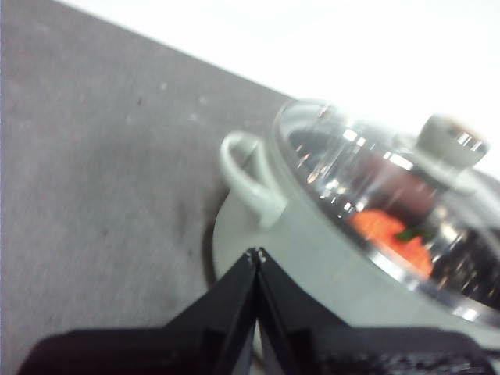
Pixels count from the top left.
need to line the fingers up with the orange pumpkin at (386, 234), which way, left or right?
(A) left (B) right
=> (B)
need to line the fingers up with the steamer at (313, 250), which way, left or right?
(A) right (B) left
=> (A)
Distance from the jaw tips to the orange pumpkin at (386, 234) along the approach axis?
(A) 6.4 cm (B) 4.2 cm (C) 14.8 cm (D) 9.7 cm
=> (C)
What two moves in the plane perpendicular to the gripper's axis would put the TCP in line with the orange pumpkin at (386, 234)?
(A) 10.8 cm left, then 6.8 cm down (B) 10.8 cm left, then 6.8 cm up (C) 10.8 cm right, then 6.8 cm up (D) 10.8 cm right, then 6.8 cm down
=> (D)
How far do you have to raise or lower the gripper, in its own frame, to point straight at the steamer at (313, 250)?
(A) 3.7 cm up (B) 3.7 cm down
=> (B)
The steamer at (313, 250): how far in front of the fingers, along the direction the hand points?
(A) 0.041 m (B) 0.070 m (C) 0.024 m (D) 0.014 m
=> (B)
